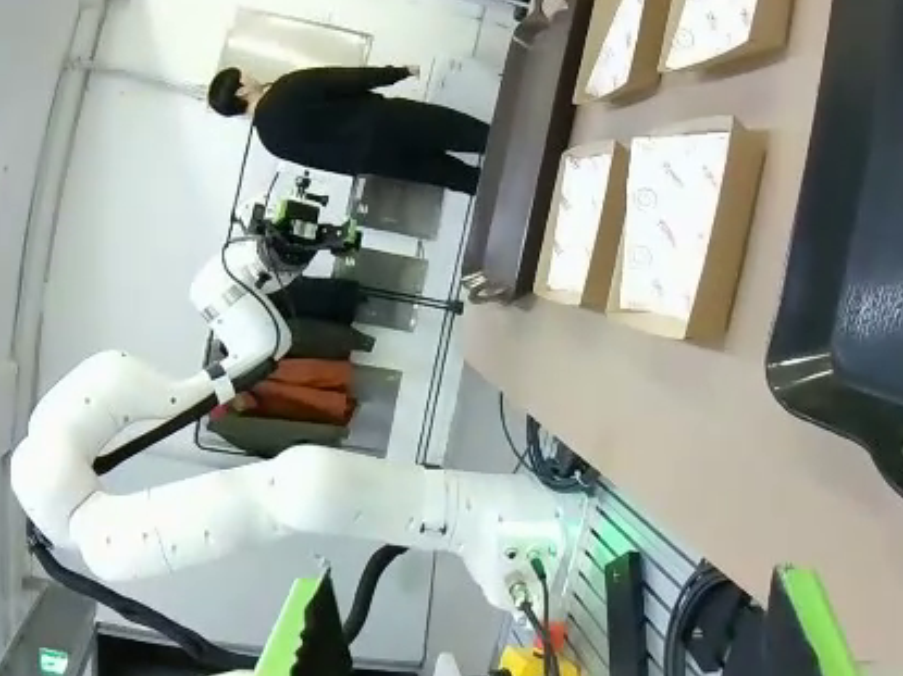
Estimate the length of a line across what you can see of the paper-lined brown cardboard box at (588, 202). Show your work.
Real span ≈ 14.5 cm
Edges: (569, 302), (600, 144)
Span in the image = √((600 − 569)² + (302 − 144)²) = 161 px
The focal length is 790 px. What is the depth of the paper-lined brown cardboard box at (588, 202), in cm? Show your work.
Distance = focal length × real span ÷ span in the image = 790 × 14.5 ÷ 161 = 71.1 cm
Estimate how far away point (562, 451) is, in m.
1.015
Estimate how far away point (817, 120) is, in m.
0.378
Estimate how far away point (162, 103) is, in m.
3.850
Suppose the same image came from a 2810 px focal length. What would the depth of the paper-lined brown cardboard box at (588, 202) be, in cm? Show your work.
Distance = focal length × real span ÷ span in the image = 2810 × 14.5 ÷ 161 = 253.1 cm
